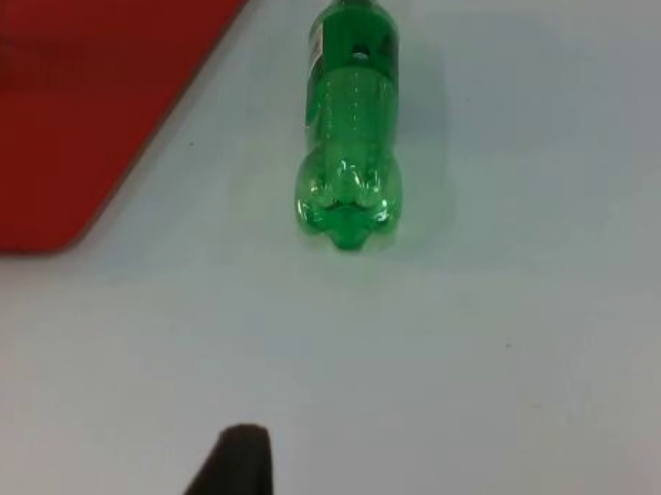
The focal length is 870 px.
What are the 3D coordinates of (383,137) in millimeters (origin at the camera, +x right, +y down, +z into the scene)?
(30, -63, 500)

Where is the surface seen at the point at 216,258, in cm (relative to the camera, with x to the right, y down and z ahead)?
(-6.7, 0.7, 50.5)

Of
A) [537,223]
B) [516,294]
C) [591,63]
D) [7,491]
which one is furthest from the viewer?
[591,63]

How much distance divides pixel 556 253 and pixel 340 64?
16.9 centimetres

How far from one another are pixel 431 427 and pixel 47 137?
32.0cm

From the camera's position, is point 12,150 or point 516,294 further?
point 12,150

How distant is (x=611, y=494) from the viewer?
406 millimetres

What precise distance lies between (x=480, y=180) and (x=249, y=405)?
20.6 centimetres

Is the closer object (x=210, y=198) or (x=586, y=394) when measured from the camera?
(x=586, y=394)

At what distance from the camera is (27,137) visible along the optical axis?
574 millimetres

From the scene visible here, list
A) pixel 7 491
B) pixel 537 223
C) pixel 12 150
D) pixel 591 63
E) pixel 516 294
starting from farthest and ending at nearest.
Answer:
pixel 591 63 > pixel 12 150 > pixel 537 223 > pixel 516 294 > pixel 7 491

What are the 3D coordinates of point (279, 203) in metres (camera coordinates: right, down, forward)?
(-0.032, -0.027, 0.532)

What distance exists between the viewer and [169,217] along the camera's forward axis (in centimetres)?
52.8

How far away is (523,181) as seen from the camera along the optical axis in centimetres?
53.7

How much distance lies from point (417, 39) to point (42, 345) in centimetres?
34.2

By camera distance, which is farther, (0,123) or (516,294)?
(0,123)

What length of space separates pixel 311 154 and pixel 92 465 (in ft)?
0.678

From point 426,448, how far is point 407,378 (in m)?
0.040

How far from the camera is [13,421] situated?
44.0 cm

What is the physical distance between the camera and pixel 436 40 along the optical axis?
0.631 metres

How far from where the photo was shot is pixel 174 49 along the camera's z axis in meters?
0.631

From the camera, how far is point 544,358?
45.5cm

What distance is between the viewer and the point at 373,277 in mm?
493
